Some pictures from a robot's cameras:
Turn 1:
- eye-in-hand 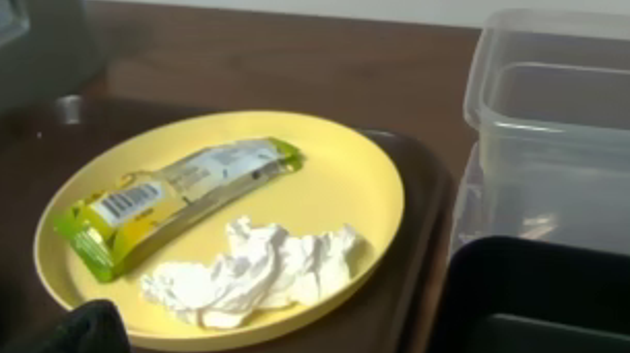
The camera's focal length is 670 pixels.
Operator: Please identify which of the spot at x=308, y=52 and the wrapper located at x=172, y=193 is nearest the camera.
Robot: wrapper located at x=172, y=193
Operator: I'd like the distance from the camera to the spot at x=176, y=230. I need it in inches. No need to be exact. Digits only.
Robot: 15
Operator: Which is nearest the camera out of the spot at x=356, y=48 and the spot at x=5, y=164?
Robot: spot at x=5, y=164
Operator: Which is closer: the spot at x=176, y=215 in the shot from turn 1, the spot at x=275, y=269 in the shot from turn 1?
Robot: spot at x=275, y=269 in the shot from turn 1
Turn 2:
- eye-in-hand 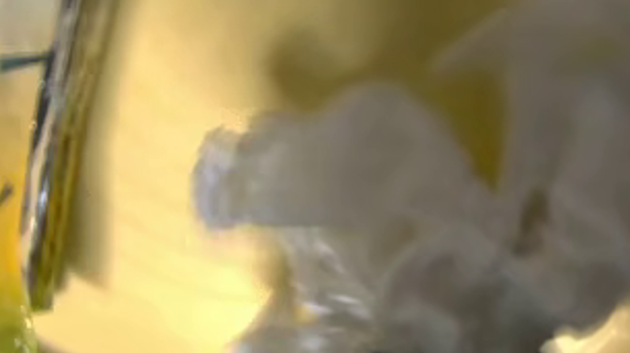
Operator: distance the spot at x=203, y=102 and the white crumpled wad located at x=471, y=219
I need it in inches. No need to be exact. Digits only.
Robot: 2
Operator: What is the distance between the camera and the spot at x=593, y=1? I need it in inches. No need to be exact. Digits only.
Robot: 3
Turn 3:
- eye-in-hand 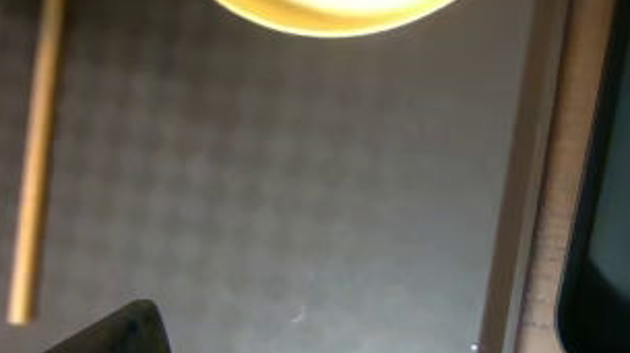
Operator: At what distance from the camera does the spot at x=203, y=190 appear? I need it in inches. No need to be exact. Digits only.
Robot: 13
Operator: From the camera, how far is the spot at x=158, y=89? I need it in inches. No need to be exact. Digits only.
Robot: 13
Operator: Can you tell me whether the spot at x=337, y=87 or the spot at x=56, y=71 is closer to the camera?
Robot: spot at x=337, y=87
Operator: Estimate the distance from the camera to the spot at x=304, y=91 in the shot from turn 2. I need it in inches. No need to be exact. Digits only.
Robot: 4
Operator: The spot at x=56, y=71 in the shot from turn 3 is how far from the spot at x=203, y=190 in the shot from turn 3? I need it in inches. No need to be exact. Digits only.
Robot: 4
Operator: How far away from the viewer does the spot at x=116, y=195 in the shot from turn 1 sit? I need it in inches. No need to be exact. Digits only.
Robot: 14
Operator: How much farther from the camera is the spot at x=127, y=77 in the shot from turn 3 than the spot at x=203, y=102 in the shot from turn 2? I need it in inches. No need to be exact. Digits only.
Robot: 9
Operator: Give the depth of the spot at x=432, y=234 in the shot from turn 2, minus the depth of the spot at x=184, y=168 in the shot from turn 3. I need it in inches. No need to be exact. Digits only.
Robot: -9
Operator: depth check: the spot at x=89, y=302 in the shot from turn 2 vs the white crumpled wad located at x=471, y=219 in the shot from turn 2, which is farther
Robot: spot at x=89, y=302 in the shot from turn 2
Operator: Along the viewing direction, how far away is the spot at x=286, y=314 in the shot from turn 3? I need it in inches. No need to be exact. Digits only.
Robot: 12
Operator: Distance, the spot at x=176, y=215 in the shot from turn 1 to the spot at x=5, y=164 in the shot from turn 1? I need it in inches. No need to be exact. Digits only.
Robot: 6
